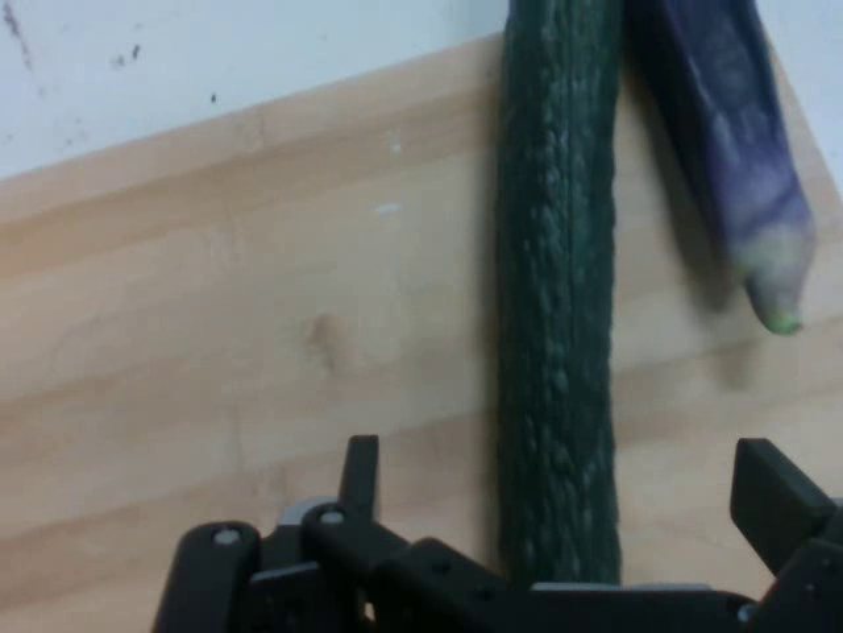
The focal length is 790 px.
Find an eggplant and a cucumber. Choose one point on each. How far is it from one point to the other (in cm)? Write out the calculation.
Eggplant: at (701, 49), depth ≈ 25.9 cm
Cucumber: at (555, 211), depth ≈ 24.4 cm
Offset across the image ≈ 7.3 cm
Depth offset = 25.9 - 24.4 = 1.5 cm
Distance = sqrt(offset across the image^2 + depth offset^2) = sqrt(7.3^2 + 1.5^2) = 7.5 cm
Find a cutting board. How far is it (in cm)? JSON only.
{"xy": [241, 290], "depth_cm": 29.1}
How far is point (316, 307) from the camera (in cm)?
28.7
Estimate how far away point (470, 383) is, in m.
0.274
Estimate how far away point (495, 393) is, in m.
0.272
